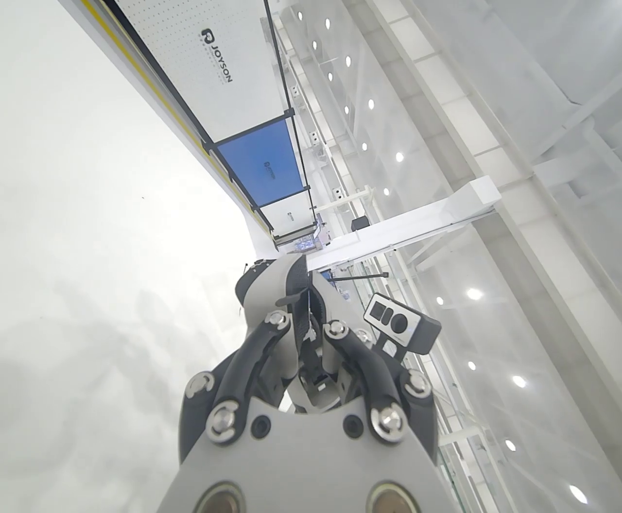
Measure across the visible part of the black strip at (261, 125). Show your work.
Real size ≈ 69.5 cm
Edge pixels: (219, 145), (294, 111)
Apparent size = √((294 − 219)² + (145 − 111)²) = 82 px
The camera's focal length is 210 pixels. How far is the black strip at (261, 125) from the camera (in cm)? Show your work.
Depth = focal length × real size ÷ apparent size = 210 × 69.5 ÷ 82 = 178.0 cm
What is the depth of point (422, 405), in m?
0.066
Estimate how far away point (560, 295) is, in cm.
235.3
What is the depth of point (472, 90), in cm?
308.1
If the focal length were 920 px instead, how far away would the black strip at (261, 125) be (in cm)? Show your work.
Depth = focal length × real size ÷ apparent size = 920 × 69.5 ÷ 82 = 779.8 cm
